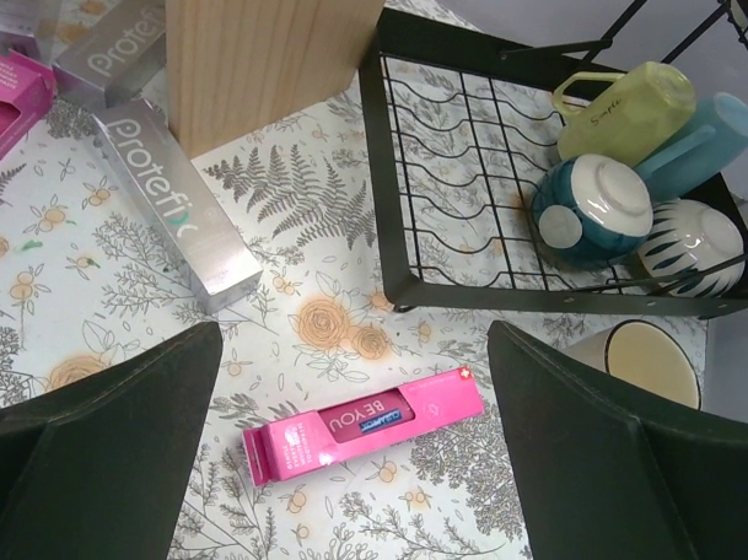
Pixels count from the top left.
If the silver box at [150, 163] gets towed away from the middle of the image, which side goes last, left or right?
Right.

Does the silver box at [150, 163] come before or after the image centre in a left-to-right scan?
Before.

